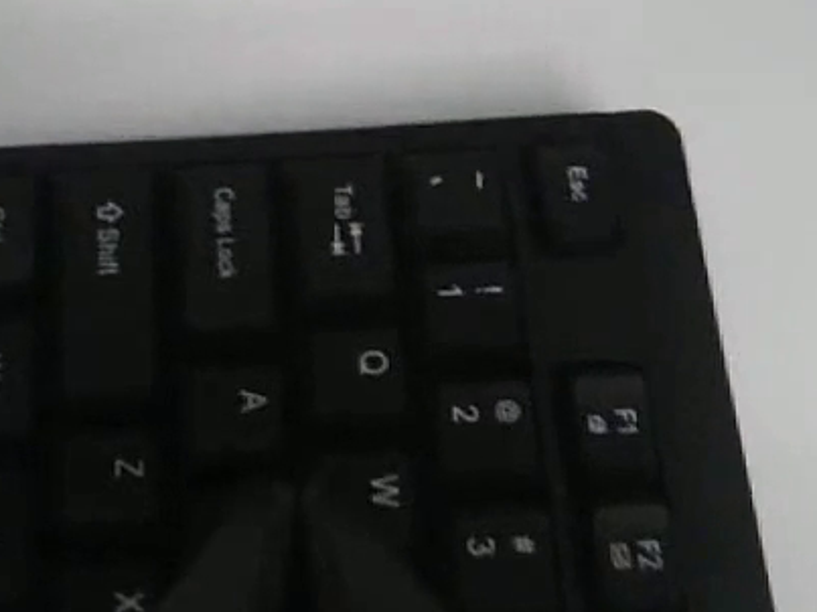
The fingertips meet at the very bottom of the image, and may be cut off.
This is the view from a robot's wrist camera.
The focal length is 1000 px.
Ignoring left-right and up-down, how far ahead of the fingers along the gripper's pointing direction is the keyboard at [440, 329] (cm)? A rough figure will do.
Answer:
~4 cm.
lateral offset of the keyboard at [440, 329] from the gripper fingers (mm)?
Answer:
23 mm right.
